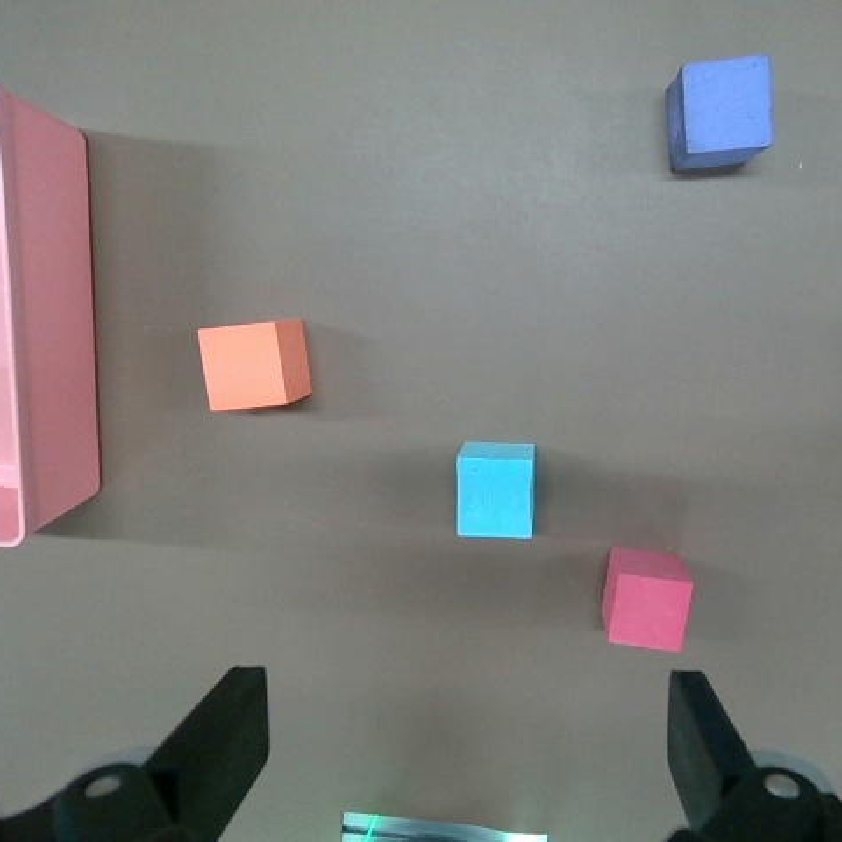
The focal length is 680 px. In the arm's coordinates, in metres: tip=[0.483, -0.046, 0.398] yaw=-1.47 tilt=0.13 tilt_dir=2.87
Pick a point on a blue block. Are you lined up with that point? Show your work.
Blue block: pixel (721, 114)
Spot straight below the gripper: (525, 400)
Offset right in the image ≈ 0.138 m
Offset up in the image ≈ 0.205 m
Image right, in the arm's axes = (cos(yaw), sin(yaw)) = (cos(-1.47), sin(-1.47)) = (0.101, -0.995)
Image up, in the arm's axes = (-sin(yaw), cos(yaw)) = (0.995, 0.101)
Move = offset right × image right + offset up × image up = 0.138 × (0.101, -0.995) + 0.205 × (0.995, 0.101) = (0.218, -0.117) m
Target = tip + move = (0.483, -0.046) + (0.218, -0.117) = (0.701, -0.163) m
Distance to move = √(0.218² + (-0.117)²) = 0.247 m
Lined up (within 0.02 m)? 0.247 ≥ 0.02, so no
